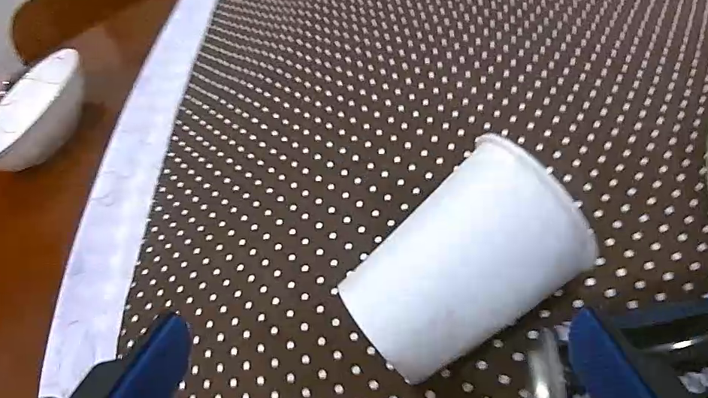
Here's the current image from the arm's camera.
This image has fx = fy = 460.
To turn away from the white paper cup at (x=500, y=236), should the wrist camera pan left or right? left
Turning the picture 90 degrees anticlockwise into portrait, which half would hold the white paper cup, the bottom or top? top
